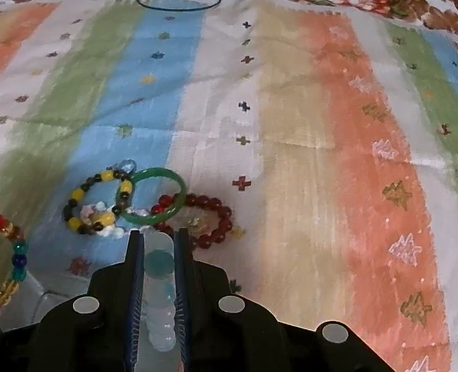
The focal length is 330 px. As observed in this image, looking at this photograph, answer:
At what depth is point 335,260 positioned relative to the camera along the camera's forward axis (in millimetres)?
308

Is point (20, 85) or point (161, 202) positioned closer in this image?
point (161, 202)

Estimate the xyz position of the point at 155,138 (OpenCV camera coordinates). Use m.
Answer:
(-0.085, -0.056, 0.382)

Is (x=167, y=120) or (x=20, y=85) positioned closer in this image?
(x=167, y=120)

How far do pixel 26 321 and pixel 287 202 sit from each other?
10.92 inches

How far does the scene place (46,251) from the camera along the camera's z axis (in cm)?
28.7

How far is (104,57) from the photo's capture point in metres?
0.478

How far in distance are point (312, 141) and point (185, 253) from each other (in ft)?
1.051

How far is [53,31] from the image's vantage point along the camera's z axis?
1.734 ft

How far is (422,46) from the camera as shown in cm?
58.1

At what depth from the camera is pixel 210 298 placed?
87 millimetres

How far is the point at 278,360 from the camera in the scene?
0.065m

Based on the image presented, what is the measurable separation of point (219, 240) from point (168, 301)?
18.8 cm

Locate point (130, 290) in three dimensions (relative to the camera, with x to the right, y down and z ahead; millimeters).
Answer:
(-25, 28, 83)

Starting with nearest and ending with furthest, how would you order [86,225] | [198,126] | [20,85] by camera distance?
1. [86,225]
2. [198,126]
3. [20,85]

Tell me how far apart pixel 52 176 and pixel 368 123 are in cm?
40.9

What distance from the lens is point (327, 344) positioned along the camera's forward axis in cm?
7.0
